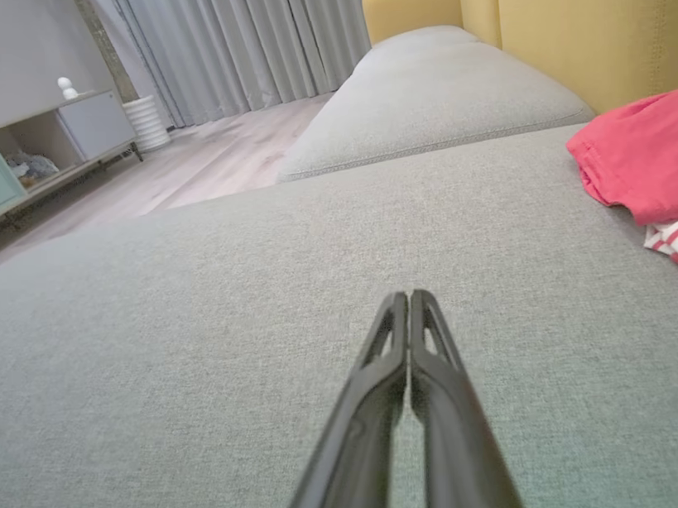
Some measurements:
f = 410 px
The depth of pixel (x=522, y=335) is 19.1 centimetres.
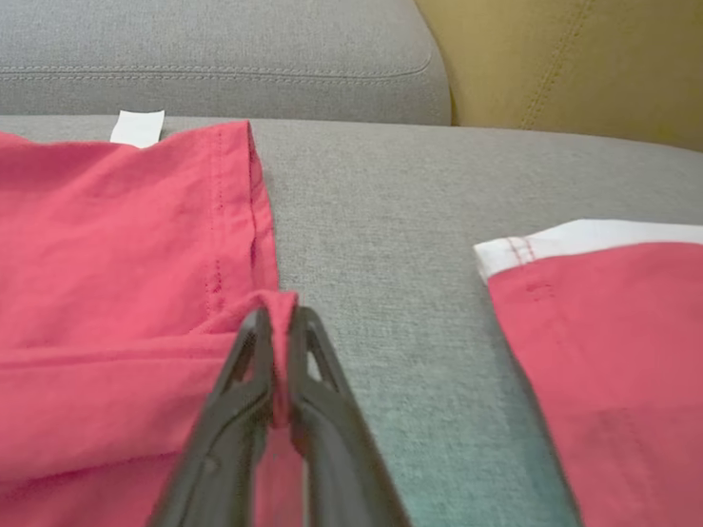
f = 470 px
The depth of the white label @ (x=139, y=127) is 24.4 centimetres.
